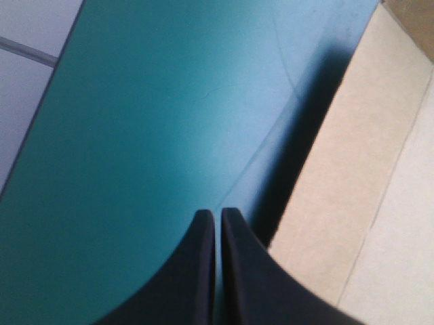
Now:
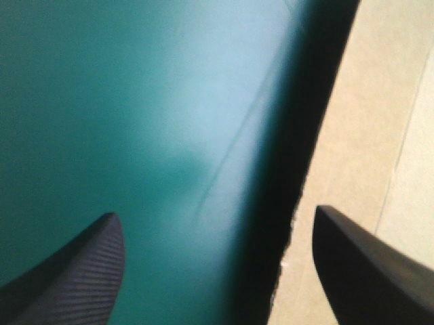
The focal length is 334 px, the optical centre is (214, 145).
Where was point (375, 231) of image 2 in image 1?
[346, 279]
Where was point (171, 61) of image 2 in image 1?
[198, 113]
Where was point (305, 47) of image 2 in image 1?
[303, 117]
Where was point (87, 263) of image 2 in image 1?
on the gripper
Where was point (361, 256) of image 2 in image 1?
on the gripper
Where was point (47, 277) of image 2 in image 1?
on the gripper
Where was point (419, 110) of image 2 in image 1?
[398, 182]
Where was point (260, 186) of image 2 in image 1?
[250, 219]
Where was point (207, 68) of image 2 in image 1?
[223, 122]
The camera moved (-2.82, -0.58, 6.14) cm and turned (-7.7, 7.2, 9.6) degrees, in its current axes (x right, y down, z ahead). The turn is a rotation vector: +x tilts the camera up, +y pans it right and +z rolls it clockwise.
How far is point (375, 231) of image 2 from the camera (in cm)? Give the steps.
In image 1: (346, 279)
Lens distortion: small
With the camera's turn undone = (346, 279) rotated by (7.7, -7.2, -9.6) degrees = (311, 207)
Disparity in x = 311 - 375 = -64 px
Pixels from centre = 311 - 214 = 97 px
Depth = (focal length * move right - pixels from centre * move ahead) / disparity = (334 * (-2.82) - 97 * 6.14) / (-64) = (-941.88 - 595.58) / (-64) = -1537.46 / (-64) = 24.0 cm
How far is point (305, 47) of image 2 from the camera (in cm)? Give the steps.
In image 1: (303, 117)
Lens distortion: small
With the camera's turn undone = (303, 117) rotated by (7.7, -7.2, -9.6) degrees = (251, 61)
Disparity in x = 251 - 305 = -54 px
Pixels from centre = 251 - 214 = 37 px
Depth = (focal length * move right - pixels from centre * move ahead) / disparity = (334 * (-2.82) - 37 * 6.14) / (-54) = (-941.88 - 227.18) / (-54) = -1169.06 / (-54) = 21.6 cm
